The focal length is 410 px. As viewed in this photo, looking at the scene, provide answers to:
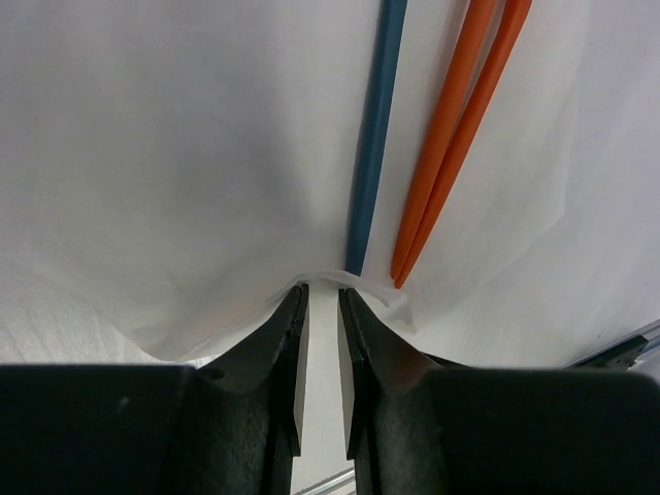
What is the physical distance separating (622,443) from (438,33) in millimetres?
130

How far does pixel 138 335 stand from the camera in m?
0.145

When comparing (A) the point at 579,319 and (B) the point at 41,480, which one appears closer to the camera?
(B) the point at 41,480

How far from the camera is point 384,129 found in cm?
13.7

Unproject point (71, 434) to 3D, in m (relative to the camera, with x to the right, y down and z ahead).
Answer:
(-0.020, 0.014, 0.031)

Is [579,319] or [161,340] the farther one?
[579,319]

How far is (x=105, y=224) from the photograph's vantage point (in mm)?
117

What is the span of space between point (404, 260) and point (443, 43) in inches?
3.46

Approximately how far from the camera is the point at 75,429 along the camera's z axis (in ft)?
0.101

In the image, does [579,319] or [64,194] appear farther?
[579,319]

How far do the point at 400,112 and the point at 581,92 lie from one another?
9.6 cm

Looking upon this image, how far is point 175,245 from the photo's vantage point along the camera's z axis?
0.131 m

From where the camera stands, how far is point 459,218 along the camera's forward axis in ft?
0.617

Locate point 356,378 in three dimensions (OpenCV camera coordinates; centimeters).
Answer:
(0.4, 2.2, 7.0)

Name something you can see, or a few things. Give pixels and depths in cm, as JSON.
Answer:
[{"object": "thin white paper napkin", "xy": [186, 155], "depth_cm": 11.6}, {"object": "slim blue plastic stick", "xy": [373, 135], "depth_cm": 13.6}]

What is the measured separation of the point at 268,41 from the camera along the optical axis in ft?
0.356

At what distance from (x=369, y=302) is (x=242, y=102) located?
112mm

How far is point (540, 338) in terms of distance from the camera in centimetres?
32.7
